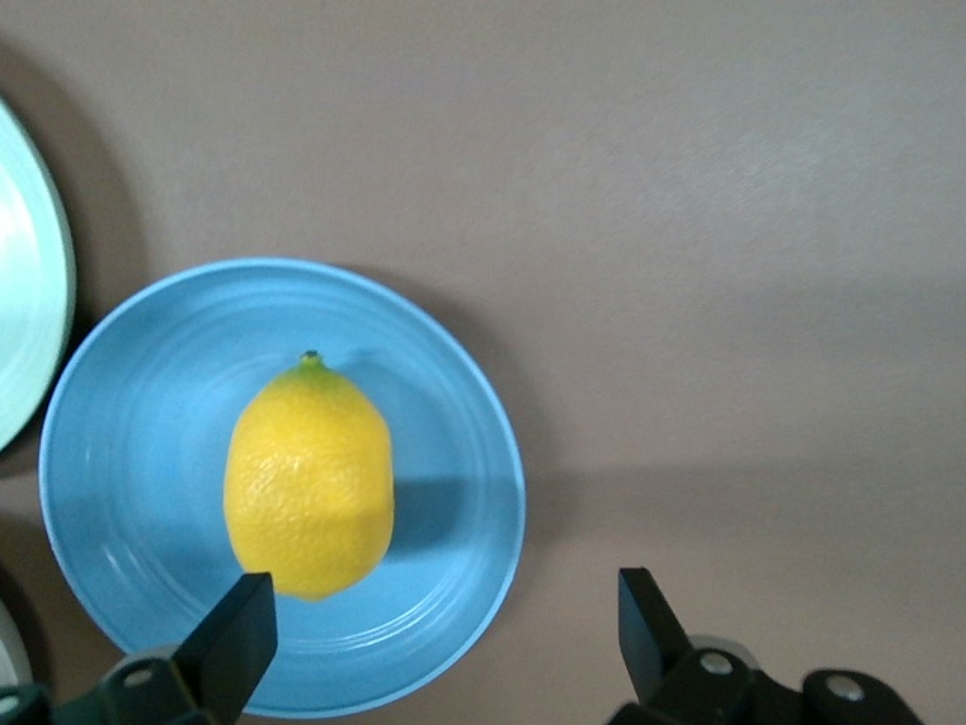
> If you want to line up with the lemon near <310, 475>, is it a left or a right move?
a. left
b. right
a. left
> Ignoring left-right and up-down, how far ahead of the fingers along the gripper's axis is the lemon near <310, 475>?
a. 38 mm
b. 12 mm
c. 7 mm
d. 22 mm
a. 38 mm
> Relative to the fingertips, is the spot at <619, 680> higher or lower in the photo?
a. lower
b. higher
a. lower
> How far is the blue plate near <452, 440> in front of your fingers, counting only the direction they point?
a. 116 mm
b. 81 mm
b. 81 mm
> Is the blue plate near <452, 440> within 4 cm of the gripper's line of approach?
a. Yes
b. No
a. Yes
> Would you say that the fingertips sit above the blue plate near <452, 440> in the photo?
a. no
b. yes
a. no
